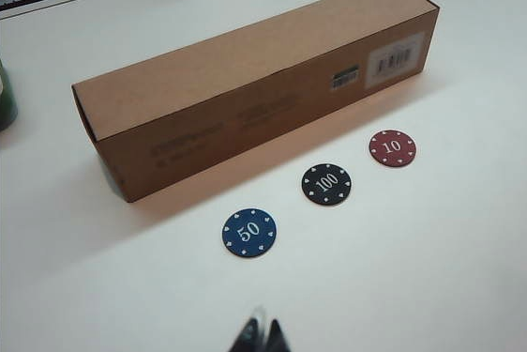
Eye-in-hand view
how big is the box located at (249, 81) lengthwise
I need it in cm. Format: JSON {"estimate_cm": 28.7}
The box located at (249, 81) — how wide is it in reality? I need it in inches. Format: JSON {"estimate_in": 3.6}
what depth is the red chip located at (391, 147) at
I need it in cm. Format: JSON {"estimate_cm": 35.1}
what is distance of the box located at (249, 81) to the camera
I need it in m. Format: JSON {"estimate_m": 0.302}
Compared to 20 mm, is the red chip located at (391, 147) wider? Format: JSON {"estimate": true}
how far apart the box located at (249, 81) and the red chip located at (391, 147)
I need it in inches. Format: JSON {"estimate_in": 5.1}
